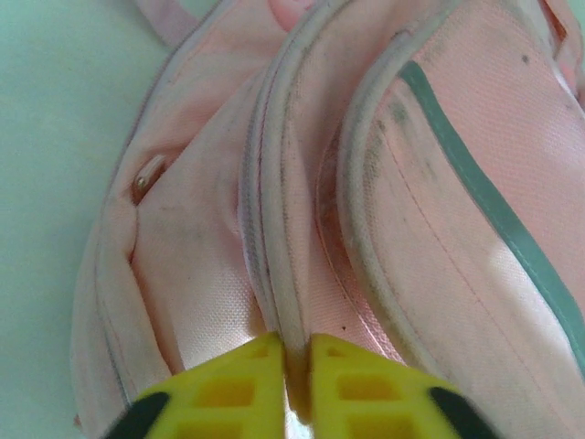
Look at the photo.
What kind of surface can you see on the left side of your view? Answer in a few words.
A plain, pale green surface
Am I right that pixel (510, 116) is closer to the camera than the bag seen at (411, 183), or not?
No.
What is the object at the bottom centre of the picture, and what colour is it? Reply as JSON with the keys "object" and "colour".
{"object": "gripper", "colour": "yellow"}
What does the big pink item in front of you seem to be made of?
It seems to be made of woven fabric.
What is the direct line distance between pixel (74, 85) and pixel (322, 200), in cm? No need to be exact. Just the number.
13
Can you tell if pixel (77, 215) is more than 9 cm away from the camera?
Yes.
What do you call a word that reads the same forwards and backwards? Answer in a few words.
A palindrome
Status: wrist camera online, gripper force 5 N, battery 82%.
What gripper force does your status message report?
The reported gripper force is 5 N.
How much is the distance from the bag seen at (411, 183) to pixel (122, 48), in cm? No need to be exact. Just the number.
15
